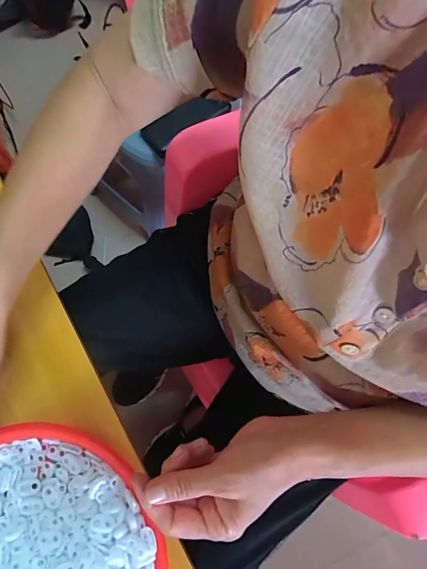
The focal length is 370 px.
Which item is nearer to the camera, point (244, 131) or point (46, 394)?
point (244, 131)

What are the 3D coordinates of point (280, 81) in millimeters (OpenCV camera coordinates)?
(34, -112, 227)

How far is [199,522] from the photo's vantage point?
0.25 meters

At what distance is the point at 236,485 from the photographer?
9.75 inches

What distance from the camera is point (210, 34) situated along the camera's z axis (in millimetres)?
249

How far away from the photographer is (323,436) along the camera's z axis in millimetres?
284

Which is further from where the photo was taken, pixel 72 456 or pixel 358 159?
pixel 72 456

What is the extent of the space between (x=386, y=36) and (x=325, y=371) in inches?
9.56

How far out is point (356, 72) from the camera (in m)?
0.21

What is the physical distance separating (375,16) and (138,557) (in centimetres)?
38.7

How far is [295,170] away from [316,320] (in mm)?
113

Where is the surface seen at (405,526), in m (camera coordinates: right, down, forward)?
(0.185, 0.242, 0.377)

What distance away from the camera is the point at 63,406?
14.46 inches

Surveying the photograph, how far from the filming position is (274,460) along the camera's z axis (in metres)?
0.26

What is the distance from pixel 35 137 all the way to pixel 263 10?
19.4 centimetres

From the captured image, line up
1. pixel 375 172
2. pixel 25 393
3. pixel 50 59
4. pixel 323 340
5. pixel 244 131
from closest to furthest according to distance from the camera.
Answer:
pixel 375 172
pixel 244 131
pixel 323 340
pixel 25 393
pixel 50 59

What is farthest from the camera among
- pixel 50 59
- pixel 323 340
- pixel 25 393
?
pixel 50 59

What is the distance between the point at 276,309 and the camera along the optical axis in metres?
0.35

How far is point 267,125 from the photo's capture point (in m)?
0.24

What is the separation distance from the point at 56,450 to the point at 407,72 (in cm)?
38.2

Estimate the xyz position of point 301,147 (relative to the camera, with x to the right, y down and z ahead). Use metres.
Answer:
(0.052, -0.083, 0.252)

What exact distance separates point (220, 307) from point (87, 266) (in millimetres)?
522

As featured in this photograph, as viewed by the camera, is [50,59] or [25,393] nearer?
[25,393]
